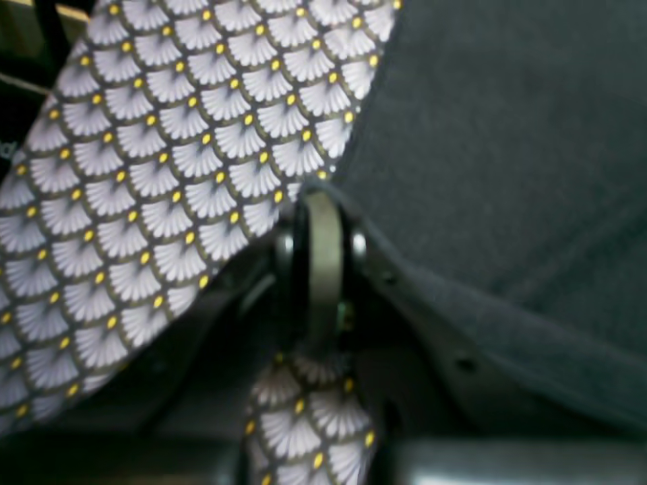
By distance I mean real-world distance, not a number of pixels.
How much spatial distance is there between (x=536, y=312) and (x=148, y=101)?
26.3 cm

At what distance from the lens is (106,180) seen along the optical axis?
223 millimetres

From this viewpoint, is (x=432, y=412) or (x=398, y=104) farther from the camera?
(x=398, y=104)

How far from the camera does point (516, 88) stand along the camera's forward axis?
221mm

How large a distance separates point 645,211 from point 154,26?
0.321 metres

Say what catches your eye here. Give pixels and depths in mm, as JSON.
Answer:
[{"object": "shirt", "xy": [546, 135], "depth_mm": 215}]

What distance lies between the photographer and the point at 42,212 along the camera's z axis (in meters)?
0.221

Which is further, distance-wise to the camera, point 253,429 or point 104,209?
point 104,209

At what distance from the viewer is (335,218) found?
4.04 inches

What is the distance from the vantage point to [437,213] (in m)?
0.209

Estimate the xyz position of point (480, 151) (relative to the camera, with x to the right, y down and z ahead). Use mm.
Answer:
(91, -53, 215)

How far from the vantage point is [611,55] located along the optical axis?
0.730 feet

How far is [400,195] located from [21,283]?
0.231 m

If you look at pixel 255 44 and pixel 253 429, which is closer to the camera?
pixel 253 429

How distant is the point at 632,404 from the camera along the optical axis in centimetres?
17.4

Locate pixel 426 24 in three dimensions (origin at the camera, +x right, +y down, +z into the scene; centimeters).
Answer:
(6.4, -13.7, 23.3)

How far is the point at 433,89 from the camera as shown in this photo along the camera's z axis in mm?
224

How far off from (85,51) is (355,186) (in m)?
0.209
